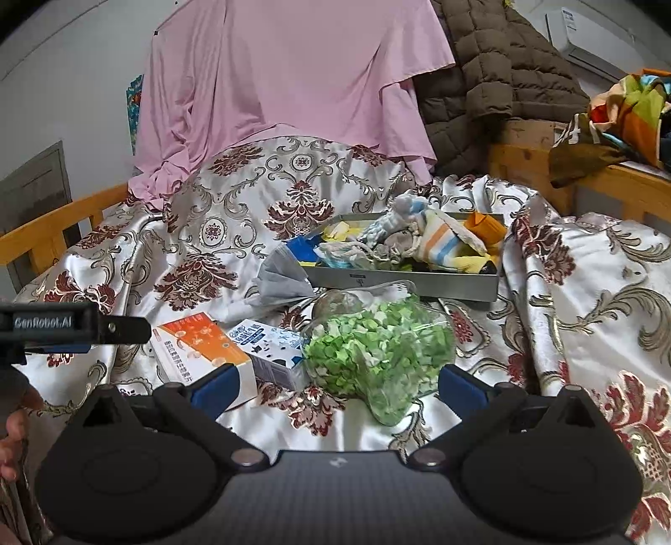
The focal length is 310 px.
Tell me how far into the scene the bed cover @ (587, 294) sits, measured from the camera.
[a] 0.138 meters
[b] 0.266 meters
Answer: [b]
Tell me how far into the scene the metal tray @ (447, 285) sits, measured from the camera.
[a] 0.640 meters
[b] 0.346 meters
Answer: [b]
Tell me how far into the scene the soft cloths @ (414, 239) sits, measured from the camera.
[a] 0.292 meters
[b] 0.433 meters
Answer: [b]
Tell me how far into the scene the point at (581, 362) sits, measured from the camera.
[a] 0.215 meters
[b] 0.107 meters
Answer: [a]
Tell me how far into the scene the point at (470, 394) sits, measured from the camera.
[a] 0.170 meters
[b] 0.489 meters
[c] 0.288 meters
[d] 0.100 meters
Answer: [d]
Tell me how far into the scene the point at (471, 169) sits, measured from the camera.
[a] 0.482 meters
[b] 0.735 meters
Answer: [b]
